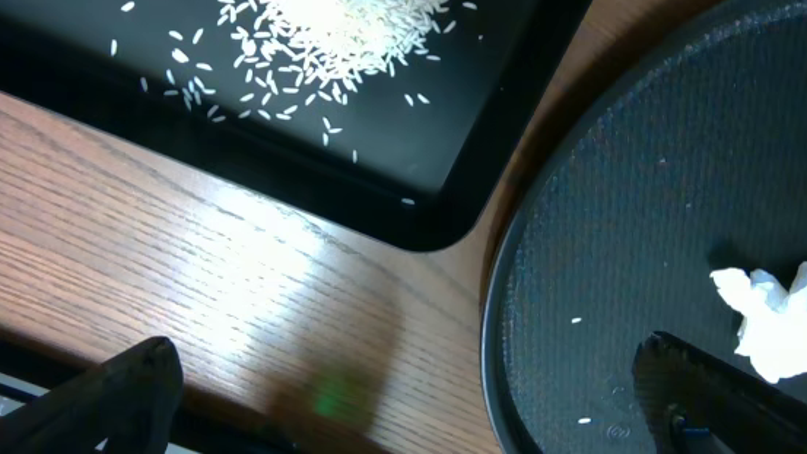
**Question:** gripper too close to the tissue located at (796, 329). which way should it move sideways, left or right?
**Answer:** left

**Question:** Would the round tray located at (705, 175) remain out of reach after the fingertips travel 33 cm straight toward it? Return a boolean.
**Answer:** False

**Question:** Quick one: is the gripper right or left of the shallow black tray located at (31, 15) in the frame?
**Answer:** right

